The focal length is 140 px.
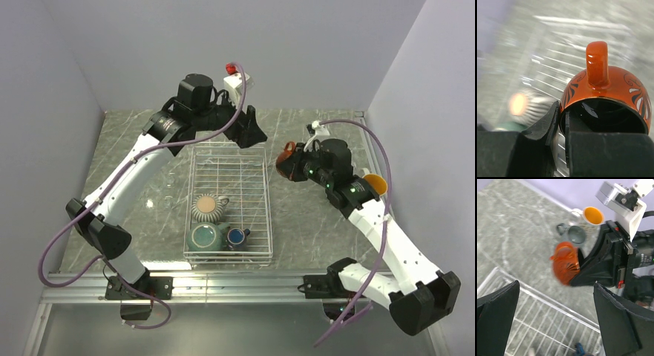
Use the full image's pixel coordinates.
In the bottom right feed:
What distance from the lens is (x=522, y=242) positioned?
21.93 inches

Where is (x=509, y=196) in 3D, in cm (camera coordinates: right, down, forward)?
(-24.2, -30.8, 62.0)

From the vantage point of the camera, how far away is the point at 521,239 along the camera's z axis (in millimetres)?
561

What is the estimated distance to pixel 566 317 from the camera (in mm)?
503

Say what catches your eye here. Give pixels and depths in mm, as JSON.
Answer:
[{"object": "grey mug", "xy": [575, 234], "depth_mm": 582}]

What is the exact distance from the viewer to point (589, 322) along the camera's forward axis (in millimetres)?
519

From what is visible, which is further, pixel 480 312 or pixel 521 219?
pixel 521 219

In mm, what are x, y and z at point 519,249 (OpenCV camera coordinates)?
(-175, -66, 543)

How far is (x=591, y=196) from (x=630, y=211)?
1.719ft

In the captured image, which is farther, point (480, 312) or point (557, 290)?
point (557, 290)

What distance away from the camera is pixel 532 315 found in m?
0.473

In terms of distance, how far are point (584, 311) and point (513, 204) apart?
0.529 metres

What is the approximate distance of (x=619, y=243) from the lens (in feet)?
0.661

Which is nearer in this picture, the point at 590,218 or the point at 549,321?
the point at 549,321

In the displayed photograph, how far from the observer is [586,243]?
0.644 meters

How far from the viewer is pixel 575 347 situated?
1.554ft

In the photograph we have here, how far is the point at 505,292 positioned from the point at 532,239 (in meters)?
0.489

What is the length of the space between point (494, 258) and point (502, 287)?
0.366 feet
